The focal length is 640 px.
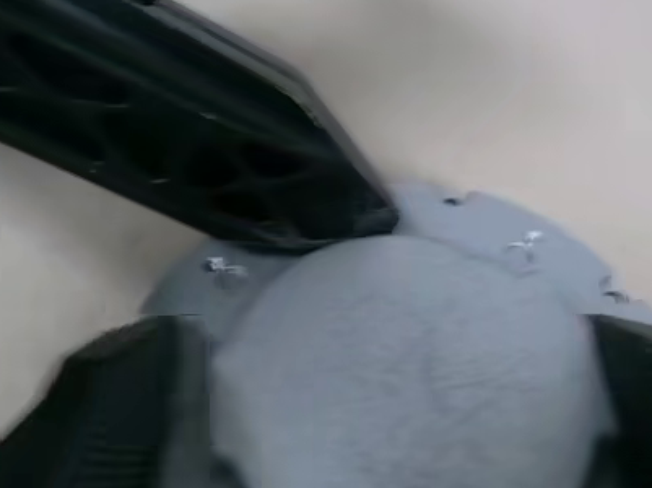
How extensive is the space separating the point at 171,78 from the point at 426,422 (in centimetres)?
5.8

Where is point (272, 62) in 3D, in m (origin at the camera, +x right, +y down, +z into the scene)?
(-0.008, -0.028, 0.100)

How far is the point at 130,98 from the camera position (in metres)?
0.089

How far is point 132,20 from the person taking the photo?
8.7 centimetres

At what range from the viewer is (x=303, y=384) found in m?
0.090

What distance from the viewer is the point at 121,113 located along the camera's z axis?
9.0 centimetres

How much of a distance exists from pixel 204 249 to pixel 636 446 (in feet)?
0.229

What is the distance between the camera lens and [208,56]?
0.090m

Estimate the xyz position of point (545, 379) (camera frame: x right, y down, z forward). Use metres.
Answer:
(0.031, 0.019, 0.090)

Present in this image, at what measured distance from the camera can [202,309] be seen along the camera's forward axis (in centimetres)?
10.1

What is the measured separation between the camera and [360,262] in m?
0.099

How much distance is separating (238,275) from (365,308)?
2.3cm

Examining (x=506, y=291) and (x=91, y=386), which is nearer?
(x=91, y=386)

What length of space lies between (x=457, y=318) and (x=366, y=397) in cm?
1.8

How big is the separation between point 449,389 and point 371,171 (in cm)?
3.9

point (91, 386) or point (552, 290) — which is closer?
point (91, 386)

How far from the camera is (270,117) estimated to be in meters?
0.094

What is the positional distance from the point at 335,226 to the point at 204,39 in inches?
1.43

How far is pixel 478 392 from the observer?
89 mm

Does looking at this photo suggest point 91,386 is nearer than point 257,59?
Yes

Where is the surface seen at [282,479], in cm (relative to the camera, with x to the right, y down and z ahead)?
(-0.6, 3.1, 8.3)
